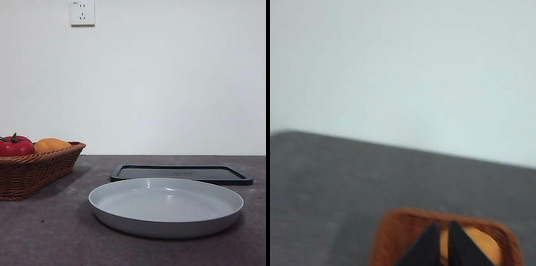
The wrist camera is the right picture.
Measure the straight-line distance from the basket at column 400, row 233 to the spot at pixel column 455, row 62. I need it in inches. About 13.8 in apart.
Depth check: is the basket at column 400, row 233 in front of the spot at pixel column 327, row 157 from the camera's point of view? yes
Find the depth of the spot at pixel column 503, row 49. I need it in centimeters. It's 67.4 cm away.
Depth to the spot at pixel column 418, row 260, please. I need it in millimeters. Estimated at 93 mm.
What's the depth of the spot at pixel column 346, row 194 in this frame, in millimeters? Roughly 632 mm.
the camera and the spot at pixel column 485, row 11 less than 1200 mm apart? yes
